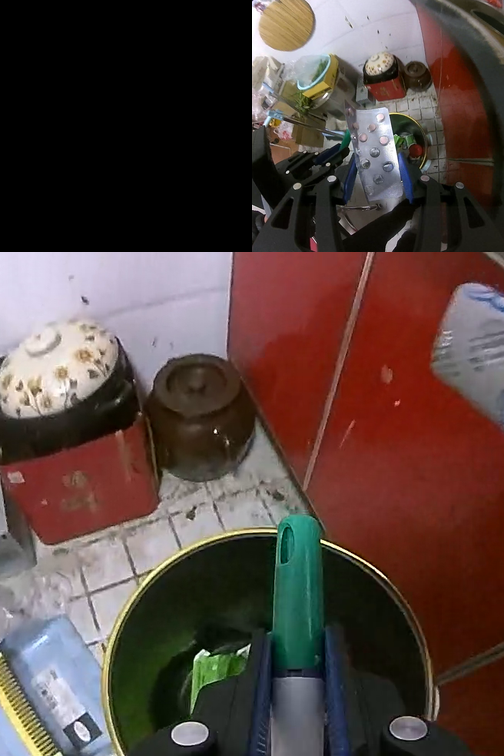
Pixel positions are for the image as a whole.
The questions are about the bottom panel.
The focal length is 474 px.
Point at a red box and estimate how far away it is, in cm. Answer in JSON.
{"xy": [82, 482], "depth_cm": 72.6}
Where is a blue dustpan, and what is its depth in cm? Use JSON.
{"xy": [52, 688], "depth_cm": 68.7}
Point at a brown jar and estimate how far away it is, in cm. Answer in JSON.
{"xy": [202, 415], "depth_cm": 78.8}
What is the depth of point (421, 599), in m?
0.576
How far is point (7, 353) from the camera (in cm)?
70.2
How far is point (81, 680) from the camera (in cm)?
70.4
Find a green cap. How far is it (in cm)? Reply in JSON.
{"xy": [296, 595], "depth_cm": 11.8}
